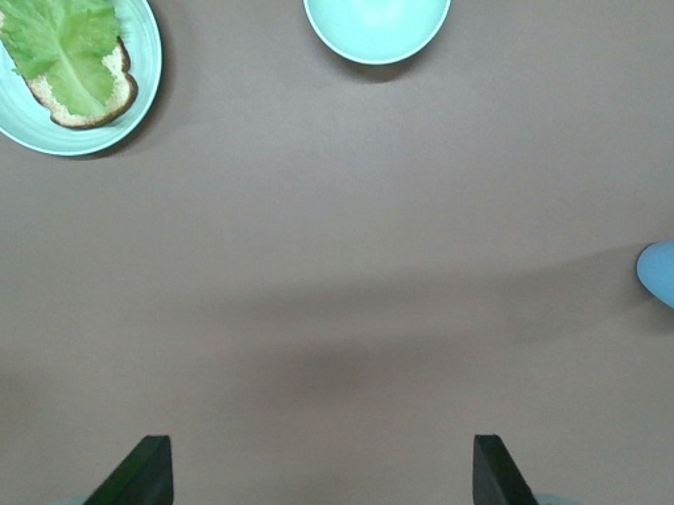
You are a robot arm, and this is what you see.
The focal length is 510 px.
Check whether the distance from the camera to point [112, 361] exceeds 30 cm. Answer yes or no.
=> Yes.
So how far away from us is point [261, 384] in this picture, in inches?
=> 22.7 in.
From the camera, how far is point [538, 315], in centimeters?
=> 55.2 cm.
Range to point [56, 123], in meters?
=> 0.528 m.
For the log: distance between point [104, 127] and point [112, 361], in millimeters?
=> 256 mm.
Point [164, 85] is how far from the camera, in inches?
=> 20.8 in.
